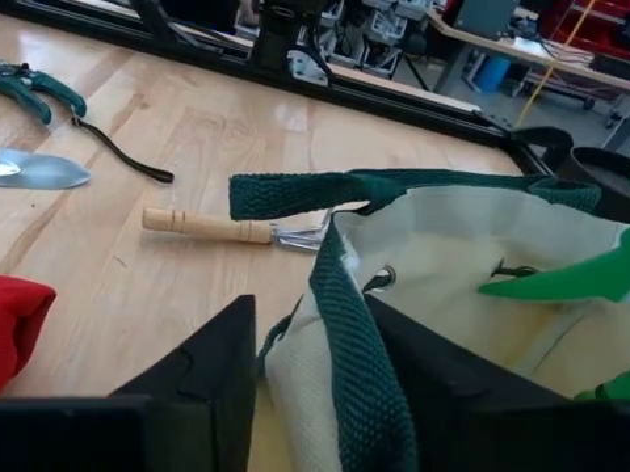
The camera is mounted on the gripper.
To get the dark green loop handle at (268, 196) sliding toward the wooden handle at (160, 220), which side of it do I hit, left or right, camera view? right
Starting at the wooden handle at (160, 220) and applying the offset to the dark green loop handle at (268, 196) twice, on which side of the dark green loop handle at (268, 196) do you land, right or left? right
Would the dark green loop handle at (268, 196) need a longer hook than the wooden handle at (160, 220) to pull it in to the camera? no
